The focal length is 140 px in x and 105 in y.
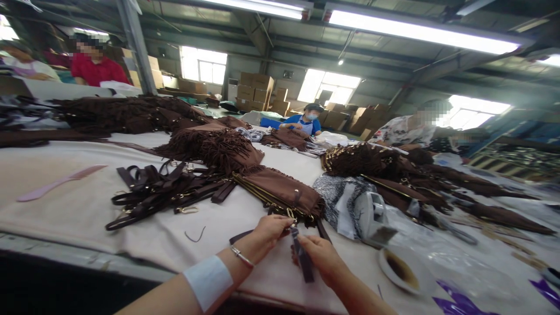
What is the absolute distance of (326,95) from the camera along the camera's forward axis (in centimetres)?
592.7

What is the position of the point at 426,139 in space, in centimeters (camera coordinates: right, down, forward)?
(171.2, -27.5, 155.4)

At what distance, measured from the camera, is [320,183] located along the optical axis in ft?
2.233

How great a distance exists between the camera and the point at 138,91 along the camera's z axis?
1432mm

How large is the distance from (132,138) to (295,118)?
1562 millimetres

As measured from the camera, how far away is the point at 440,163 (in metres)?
1.557

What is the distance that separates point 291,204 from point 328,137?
121.3cm

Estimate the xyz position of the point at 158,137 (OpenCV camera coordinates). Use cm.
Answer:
(-76.2, -17.0, 86.5)

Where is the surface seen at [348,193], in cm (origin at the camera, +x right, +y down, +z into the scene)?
(30.9, 20.3, 59.2)

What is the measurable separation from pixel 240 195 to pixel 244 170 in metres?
0.136

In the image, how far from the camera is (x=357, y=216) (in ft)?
1.624

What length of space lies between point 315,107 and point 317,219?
156.3 cm

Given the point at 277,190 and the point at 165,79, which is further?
the point at 165,79

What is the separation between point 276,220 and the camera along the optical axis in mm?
352

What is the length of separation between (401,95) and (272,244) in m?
9.240

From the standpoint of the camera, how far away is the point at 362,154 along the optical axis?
0.770 m

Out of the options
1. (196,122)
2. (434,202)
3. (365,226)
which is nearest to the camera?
(365,226)

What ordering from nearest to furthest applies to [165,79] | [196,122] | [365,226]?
[365,226] < [196,122] < [165,79]

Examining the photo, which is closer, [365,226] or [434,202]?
[365,226]

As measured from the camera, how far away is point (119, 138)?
0.760m

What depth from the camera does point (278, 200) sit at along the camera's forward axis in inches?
18.09

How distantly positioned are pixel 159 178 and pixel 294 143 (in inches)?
35.32
